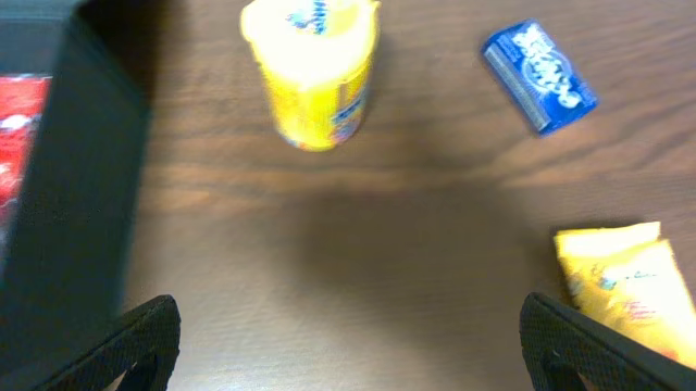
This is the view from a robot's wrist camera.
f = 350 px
- Give the true size of the blue Oreo pack along its longest axis. Tell me briefly.
- around 7.7 cm
- Measure how far the red packet @ (23,88) and the blue Oreo pack @ (555,97) are from each other. Tell me briefly.
- It's about 31.1 cm.
- Quick one: depth of the lid @ (310,37)? Tell me briefly.
- The depth is 14.9 cm.
- What's farther from the viewpoint: the red packet or the blue Oreo pack? Tell me briefly.
- The blue Oreo pack sits farther back.
